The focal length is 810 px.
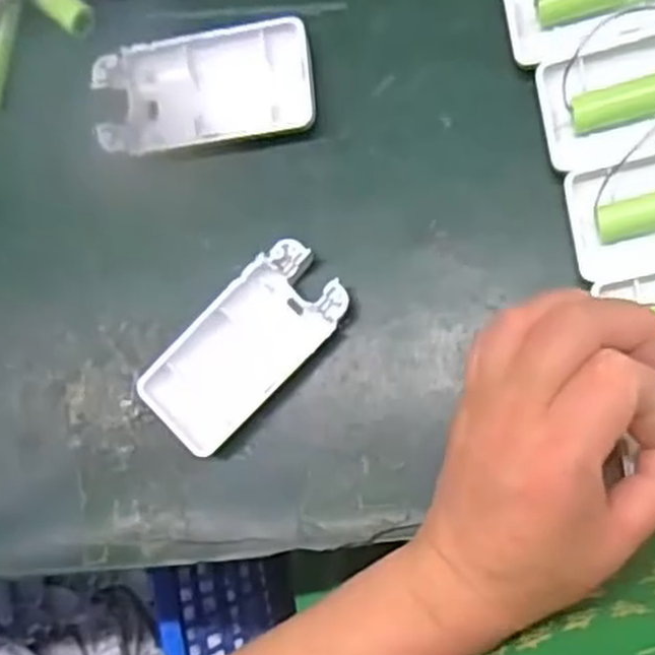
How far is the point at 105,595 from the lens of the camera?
41.82 inches

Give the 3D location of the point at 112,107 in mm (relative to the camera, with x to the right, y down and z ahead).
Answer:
(-91, -90, 387)

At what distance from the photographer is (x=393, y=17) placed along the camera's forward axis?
377mm

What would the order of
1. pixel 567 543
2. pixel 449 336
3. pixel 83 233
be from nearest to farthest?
pixel 567 543 → pixel 449 336 → pixel 83 233

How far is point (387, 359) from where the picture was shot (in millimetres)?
355

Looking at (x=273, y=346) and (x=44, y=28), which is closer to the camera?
(x=273, y=346)

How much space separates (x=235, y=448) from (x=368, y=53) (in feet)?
0.583

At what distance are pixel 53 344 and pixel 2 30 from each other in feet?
0.440

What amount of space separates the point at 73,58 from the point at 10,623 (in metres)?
0.849

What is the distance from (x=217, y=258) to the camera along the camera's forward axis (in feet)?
1.230

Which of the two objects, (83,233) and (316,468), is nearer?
(316,468)

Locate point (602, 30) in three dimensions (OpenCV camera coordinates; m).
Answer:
(0.109, -0.113, 0.341)

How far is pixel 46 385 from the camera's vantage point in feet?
1.257

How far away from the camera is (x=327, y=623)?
0.308 metres

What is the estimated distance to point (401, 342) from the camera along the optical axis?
355 millimetres

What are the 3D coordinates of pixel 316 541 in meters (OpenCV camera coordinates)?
(-0.005, 0.094, 0.347)

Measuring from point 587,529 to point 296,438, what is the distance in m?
0.141

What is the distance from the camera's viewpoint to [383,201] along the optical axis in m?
0.365

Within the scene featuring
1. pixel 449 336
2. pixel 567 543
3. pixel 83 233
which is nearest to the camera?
pixel 567 543

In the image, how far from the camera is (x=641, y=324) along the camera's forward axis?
27.3cm

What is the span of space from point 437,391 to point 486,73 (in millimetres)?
132

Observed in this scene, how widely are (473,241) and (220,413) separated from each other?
0.130m
